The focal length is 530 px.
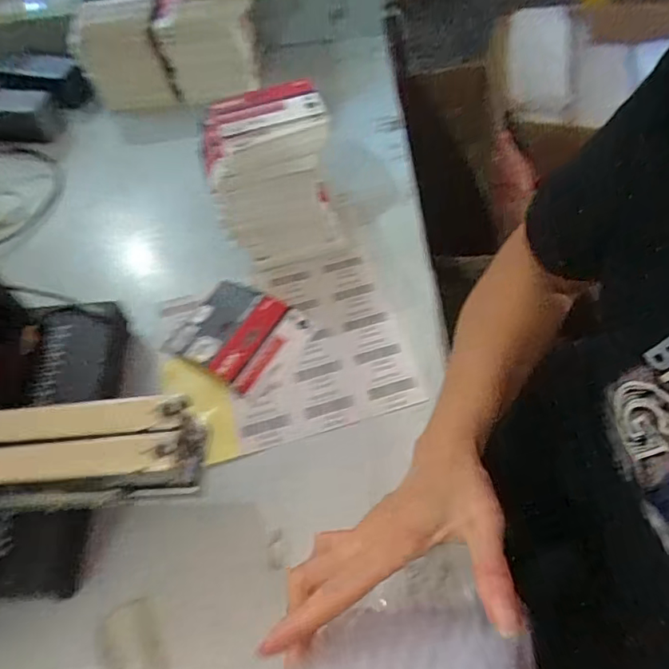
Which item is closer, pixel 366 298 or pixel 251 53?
pixel 366 298

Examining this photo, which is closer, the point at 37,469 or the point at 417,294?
the point at 37,469

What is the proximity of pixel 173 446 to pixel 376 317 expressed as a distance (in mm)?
257

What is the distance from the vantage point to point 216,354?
516 millimetres

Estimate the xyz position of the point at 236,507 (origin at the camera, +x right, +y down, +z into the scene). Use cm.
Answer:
(-8.1, 14.4, 44.1)

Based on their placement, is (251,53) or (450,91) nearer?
(251,53)

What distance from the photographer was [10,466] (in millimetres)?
365

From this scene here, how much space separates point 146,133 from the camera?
0.72 metres

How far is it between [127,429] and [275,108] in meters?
0.33

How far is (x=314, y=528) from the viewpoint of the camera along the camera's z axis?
0.43m

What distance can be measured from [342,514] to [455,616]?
15.3cm

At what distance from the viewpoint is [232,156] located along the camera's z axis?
1.620 feet

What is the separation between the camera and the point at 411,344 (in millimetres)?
519

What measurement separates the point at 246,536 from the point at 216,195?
0.32m

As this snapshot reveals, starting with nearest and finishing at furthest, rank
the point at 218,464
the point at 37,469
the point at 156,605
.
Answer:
1. the point at 37,469
2. the point at 156,605
3. the point at 218,464

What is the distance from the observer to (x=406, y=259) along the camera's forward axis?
58.0 centimetres

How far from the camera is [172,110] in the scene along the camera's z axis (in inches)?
30.03

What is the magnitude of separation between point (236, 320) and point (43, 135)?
453 mm

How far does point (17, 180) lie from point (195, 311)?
37.6 centimetres

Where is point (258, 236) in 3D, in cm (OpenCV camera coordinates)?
(-8.0, -10.3, 55.9)

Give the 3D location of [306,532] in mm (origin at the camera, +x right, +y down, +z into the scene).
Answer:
(-22, 162, 431)

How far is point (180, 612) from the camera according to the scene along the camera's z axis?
408 mm

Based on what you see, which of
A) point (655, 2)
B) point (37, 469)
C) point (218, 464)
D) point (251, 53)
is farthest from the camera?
point (655, 2)
